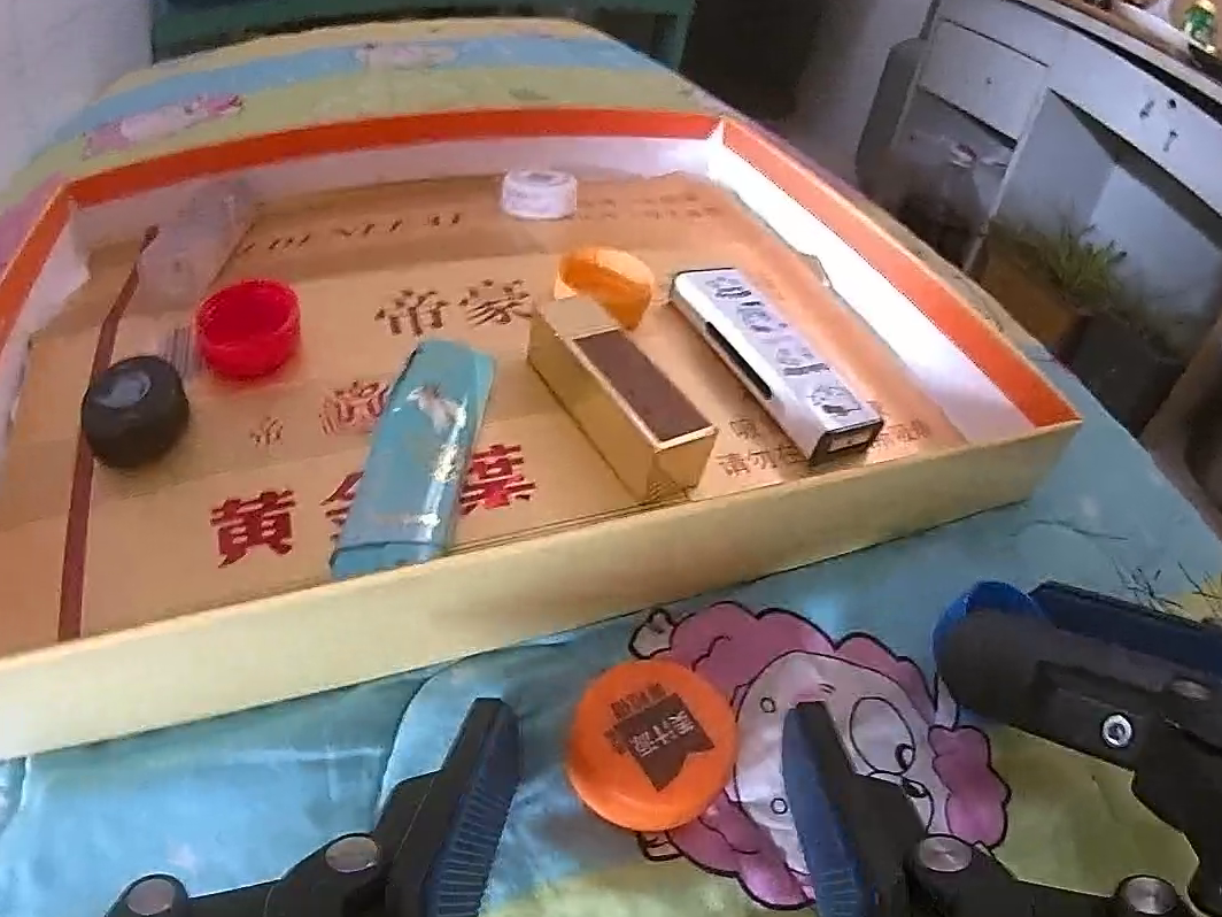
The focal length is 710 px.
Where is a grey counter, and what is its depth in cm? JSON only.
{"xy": [1128, 103], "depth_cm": 82.4}
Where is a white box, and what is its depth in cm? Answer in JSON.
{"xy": [778, 362], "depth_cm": 19.4}
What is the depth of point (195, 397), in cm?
15.8
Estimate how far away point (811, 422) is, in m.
0.183
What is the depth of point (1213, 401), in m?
0.952
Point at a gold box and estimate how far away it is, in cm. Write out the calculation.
Position in the image: (623, 408)
Edge pixels: (582, 431), (655, 364)
Size in pixels = √((655 - 582)² + (431 - 364)²) = 99 px
Actual size ≈ 2.4 cm
Depth = focal length · actual size / size in pixels = 710 · 2.4 / 99 = 17.2 cm
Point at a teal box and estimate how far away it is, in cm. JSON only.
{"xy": [416, 460], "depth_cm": 14.5}
